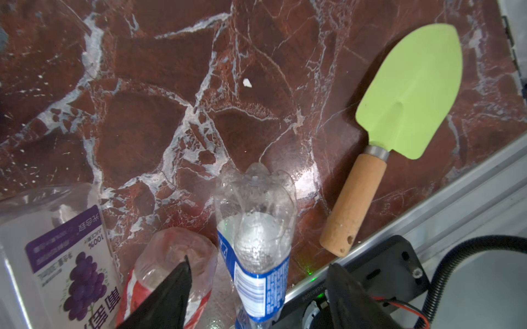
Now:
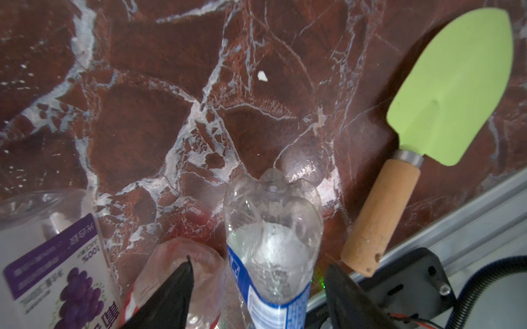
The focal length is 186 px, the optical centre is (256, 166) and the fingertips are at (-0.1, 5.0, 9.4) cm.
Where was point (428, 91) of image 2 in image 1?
[391, 94]
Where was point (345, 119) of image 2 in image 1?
[321, 119]
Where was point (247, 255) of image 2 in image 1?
[234, 237]
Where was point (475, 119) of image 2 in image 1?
[434, 118]
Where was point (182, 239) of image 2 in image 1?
[178, 228]
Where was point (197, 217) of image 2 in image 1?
[192, 208]
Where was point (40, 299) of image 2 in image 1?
[53, 276]
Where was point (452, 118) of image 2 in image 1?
[413, 117]
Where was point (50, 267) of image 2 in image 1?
[62, 248]
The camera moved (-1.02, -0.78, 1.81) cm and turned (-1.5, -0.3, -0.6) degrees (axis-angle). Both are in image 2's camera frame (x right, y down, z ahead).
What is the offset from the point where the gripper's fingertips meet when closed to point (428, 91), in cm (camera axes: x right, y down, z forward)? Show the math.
Match in image 1: (391, 94)
Lens distortion: small
Corrected for the turn = (391, 94) rotated by (1.5, 0.3, 0.6) degrees = (395, 90)
Disparity in x = 395 - 428 = -33 px
Pixels from centre = 395 - 256 = 139 px
Depth = (focal length * move right - pixels from centre * move ahead) / disparity = (186 * (-1.02) - 139 * 1.81) / (-33) = (-189.72 - 251.59) / (-33) = -441.31 / (-33) = 13.4 cm
Right of the camera ≈ 12.4 cm
Down from the camera ≈ -5.0 cm
Offset = (right, down, depth) - fingertips = (12.4, -5.0, 13.4) - (-0.1, 5.0, 9.4) = (12.5, -10.0, 4.0) cm
Would the fingertips close on that exact spot? no
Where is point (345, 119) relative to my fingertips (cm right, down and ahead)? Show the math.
Match in image 1: (321, 119)
Lens distortion: small
Corrected for the turn = (321, 119) rotated by (1.5, 0.3, 0.6) degrees = (323, 114)
Disparity in x = 323 - 345 = -22 px
Pixels from centre = 323 - 256 = 67 px
Depth = (focal length * move right - pixels from centre * move ahead) / disparity = (186 * (-1.02) - 67 * 1.81) / (-22) = (-189.72 - 121.27) / (-22) = -310.99 / (-22) = 14.1 cm
Right of the camera ≈ 6.8 cm
Down from the camera ≈ -3.4 cm
Offset = (right, down, depth) - fingertips = (6.8, -3.4, 14.1) - (-0.1, 5.0, 9.4) = (6.9, -8.4, 4.7) cm
Would the fingertips close on that exact spot? no
